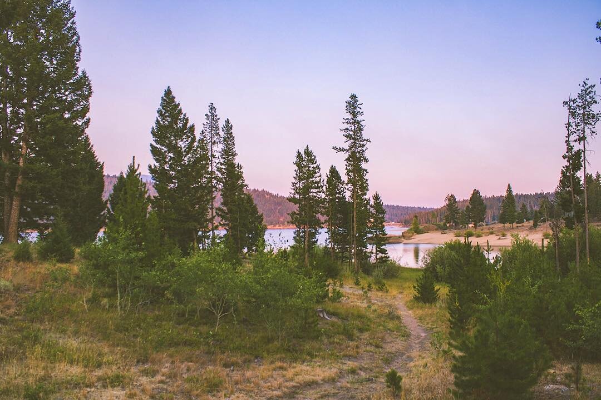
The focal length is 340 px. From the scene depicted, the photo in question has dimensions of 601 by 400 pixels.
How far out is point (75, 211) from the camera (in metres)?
32.2

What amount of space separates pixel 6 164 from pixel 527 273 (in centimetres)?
3008

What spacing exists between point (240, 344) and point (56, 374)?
6041 mm

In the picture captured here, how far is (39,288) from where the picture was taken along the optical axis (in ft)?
48.8

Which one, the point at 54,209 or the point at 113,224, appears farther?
the point at 54,209

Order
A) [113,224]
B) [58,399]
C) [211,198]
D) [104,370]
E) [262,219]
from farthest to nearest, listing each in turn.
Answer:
[262,219], [211,198], [113,224], [104,370], [58,399]

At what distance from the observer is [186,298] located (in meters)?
14.9

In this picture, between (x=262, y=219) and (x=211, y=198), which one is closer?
(x=211, y=198)

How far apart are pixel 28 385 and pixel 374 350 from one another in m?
11.6

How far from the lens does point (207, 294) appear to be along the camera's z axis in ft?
45.4

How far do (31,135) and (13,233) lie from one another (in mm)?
6590

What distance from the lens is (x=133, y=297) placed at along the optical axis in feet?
50.5

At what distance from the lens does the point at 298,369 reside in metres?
11.1

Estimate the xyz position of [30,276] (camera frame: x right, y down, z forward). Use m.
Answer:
(-12.43, 3.53, 15.58)

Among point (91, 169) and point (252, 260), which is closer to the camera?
point (252, 260)

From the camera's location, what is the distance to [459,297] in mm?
16484

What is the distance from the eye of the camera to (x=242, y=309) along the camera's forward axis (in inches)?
666

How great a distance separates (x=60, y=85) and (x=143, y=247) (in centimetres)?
1547

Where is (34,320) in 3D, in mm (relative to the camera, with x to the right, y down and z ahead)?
(-9268, 4213, 11758)

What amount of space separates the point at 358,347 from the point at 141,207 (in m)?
12.8

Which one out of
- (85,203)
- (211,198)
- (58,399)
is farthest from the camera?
(211,198)

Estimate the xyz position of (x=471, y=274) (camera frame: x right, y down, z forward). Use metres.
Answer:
(8.63, 3.76, 17.09)

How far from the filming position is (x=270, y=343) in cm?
1359
